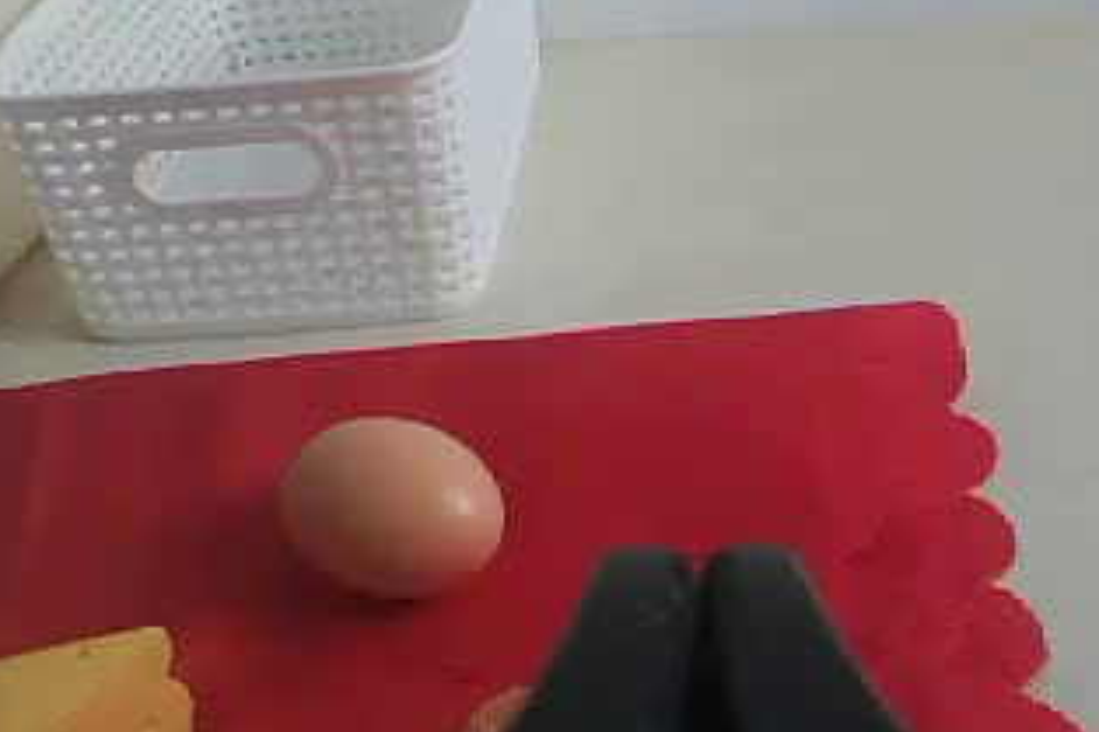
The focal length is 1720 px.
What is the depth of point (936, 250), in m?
0.54
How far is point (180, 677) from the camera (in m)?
0.40
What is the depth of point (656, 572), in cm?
11.1
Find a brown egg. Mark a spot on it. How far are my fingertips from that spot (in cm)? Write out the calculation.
Where the fingertips would meet: pixel (708, 678), depth ≈ 12.0 cm
Brown egg: pixel (393, 506), depth ≈ 39.8 cm
Forward = object depth − fingertip depth = 39.8 − 12.0 = 27.8 cm
Right of the fingertips ≈ -6.9 cm
Down from the fingertips ≈ 3.8 cm
Total distance = √(forward² + right² + down²) = √(27.8² + (-6.9)² + 3.8²) = 28.9 cm
